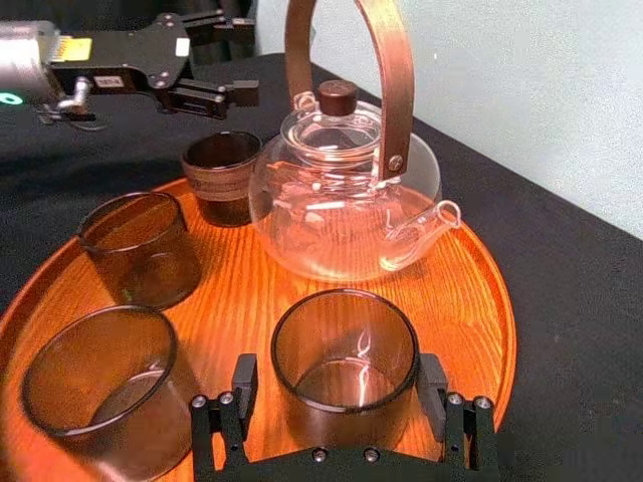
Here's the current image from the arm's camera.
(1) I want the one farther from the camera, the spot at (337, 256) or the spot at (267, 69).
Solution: spot at (267, 69)
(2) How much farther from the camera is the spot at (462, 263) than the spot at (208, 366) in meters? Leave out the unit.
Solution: 0.054
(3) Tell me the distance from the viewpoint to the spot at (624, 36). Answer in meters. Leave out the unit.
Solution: 0.286
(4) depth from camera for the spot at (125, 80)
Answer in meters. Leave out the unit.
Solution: 0.295
